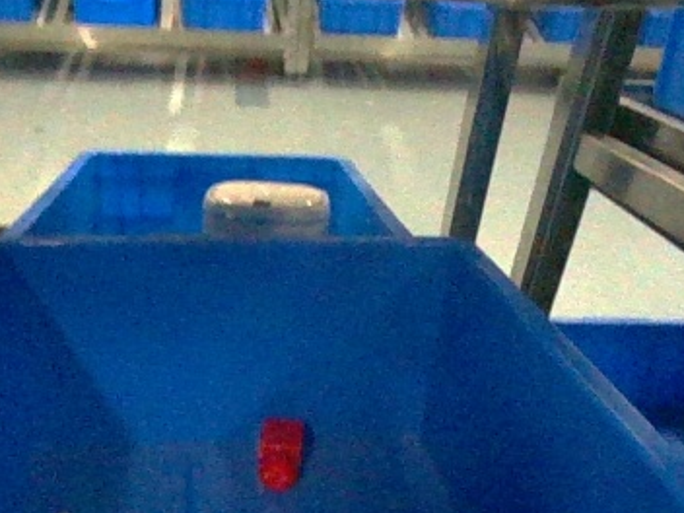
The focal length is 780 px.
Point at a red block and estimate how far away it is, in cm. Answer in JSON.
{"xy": [282, 453], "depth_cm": 58.0}
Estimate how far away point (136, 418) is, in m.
0.617
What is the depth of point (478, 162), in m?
0.975
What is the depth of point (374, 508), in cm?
57.1
